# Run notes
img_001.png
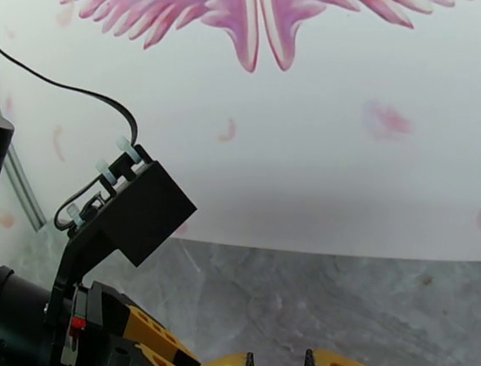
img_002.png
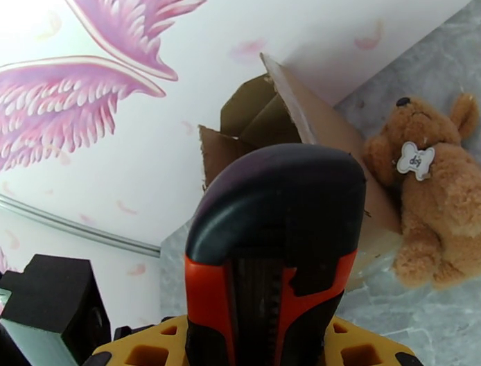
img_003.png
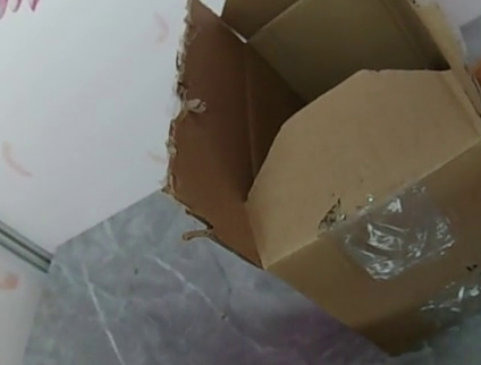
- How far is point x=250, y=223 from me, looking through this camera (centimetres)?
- It's 24.7 centimeters away.
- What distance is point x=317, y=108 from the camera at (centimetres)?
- The depth is 24.3 centimeters.
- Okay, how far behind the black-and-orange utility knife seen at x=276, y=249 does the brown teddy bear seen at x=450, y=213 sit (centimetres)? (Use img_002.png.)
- Looks like 11.6 centimeters.
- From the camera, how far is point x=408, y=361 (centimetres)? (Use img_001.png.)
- Point x=408, y=361 sits about 32.5 centimeters away.
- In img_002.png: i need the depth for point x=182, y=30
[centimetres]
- That's 39.1 centimeters.
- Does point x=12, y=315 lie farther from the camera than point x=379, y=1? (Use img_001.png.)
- no
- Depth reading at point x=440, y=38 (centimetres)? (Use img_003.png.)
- Its depth is about 16.2 centimeters.
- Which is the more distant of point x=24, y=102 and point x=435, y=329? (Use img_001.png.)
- Point x=24, y=102 is further.
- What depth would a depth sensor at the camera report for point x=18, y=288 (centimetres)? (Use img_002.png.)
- 7.7 centimeters or so.
